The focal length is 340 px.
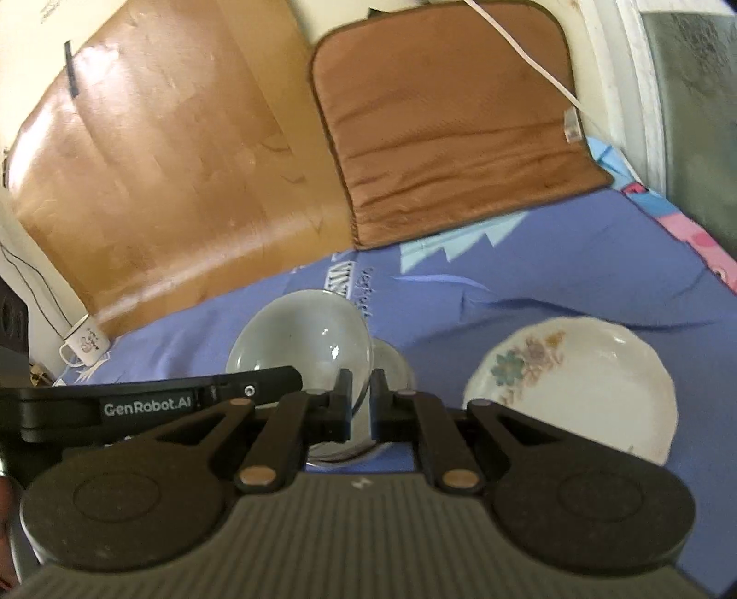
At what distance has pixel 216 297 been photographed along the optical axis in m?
0.523

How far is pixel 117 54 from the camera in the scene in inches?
14.55

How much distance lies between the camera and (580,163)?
1.279 feet

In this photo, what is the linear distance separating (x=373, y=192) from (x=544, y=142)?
0.866 ft

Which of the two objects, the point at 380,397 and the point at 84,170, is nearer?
the point at 380,397

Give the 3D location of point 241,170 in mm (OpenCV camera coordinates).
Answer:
(-183, -196, 491)

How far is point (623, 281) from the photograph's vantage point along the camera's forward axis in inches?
7.53

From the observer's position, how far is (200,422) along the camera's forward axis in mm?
75

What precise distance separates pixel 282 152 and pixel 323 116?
8.5 centimetres

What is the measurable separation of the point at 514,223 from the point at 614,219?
0.109m

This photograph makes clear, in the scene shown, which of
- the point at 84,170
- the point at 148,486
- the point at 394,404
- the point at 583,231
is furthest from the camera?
the point at 84,170

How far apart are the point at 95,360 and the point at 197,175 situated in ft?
1.471

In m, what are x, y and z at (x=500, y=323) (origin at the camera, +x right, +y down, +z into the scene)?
(0.094, 0.018, 0.215)

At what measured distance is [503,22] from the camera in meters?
0.324

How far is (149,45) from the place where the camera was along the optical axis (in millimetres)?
368

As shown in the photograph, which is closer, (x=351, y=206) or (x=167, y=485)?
(x=167, y=485)

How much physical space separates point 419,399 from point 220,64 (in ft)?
1.724

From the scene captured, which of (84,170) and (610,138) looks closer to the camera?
(610,138)

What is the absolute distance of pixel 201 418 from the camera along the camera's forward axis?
77mm

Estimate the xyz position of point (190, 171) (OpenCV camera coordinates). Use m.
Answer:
(-0.277, -0.205, 0.494)

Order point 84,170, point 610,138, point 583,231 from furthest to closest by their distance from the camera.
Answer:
point 84,170, point 610,138, point 583,231

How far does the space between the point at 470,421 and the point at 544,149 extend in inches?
18.52

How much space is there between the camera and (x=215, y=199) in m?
0.520
